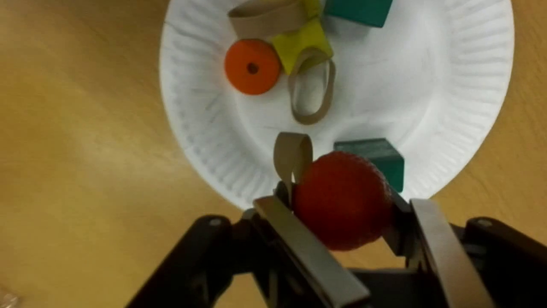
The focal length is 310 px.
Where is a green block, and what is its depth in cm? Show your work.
Position in the image: (371, 16)
Edge pixels: (325, 13), (387, 13)
Size in pixels = 387 - 325 = 62 px
Real size ≈ 3.7 cm
Distance = focal length · real size / size in pixels = 310 · 3.7 / 62 = 18.5 cm
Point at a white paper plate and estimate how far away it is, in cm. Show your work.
Position in the image: (424, 67)
Edge pixels: (164, 104), (501, 104)
Size in pixels = 501 - 164 = 337 px
Real size ≈ 23.6 cm
Distance = focal length · real size / size in pixels = 310 · 23.6 / 337 = 21.7 cm
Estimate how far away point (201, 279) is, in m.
0.090
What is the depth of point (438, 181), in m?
0.249
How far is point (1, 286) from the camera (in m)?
0.303
